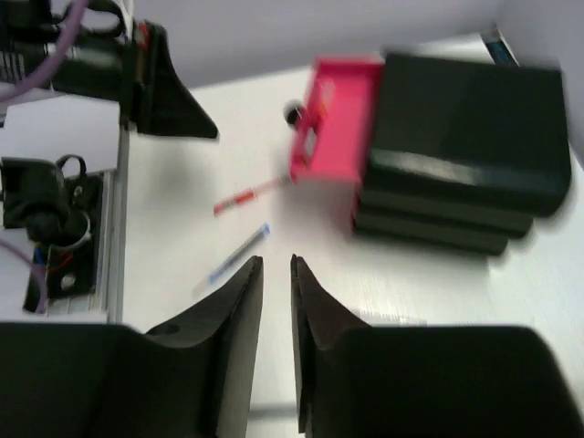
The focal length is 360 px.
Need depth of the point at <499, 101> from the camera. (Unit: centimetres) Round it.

Estimated at 36cm.

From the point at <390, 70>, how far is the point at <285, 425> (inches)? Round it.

Close to 17in.

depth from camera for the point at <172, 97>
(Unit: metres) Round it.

Roughly 0.35m from the viewpoint.

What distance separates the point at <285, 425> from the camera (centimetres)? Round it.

It's 42cm away.

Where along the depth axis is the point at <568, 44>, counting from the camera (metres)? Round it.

Depth: 0.54m.

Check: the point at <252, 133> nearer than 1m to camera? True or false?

true

